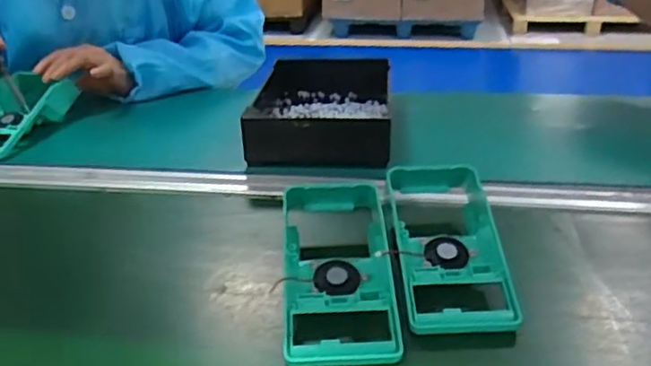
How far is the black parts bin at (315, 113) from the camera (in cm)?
80.0
